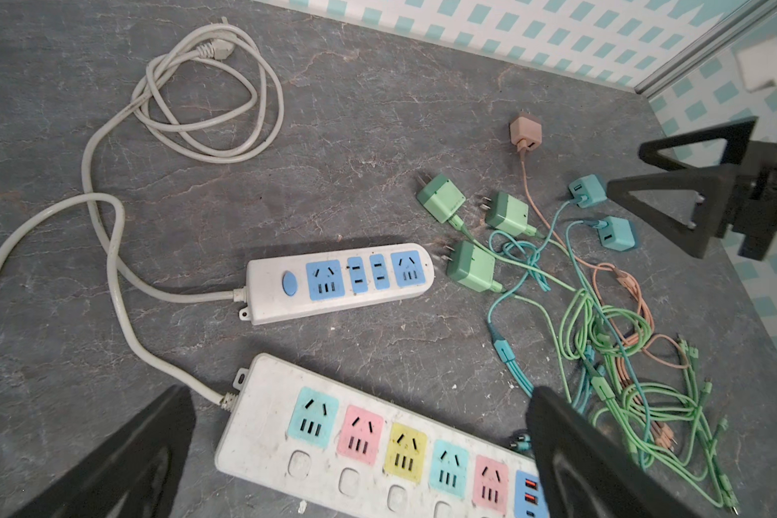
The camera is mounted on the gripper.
- real length of the small power strip at column 312, row 283: 18.9 centimeters
- farther from viewpoint the plug at column 505, row 217 vs the small power strip at column 312, row 283: the plug
